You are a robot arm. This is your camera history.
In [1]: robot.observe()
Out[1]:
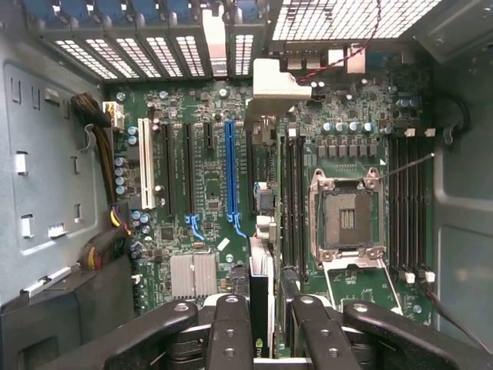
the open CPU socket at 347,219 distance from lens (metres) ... 0.31
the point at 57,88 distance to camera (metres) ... 0.22
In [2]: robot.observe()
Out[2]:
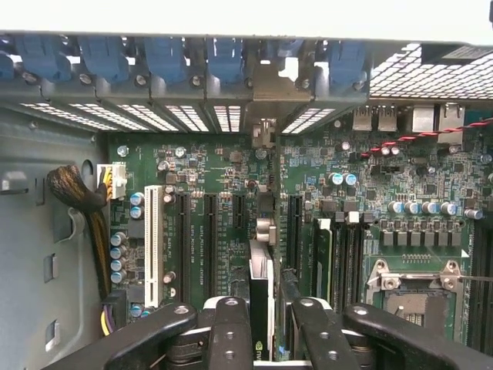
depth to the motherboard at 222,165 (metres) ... 0.22
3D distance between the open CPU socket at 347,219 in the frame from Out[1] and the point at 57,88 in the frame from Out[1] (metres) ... 0.28
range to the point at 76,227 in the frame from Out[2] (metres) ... 0.17
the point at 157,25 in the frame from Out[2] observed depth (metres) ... 0.07
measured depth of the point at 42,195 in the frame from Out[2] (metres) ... 0.16
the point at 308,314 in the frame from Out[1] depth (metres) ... 0.10
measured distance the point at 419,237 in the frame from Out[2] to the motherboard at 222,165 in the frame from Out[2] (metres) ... 0.15
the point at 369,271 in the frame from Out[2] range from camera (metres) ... 0.23
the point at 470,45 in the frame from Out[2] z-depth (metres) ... 0.08
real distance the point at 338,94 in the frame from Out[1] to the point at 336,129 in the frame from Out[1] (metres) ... 0.04
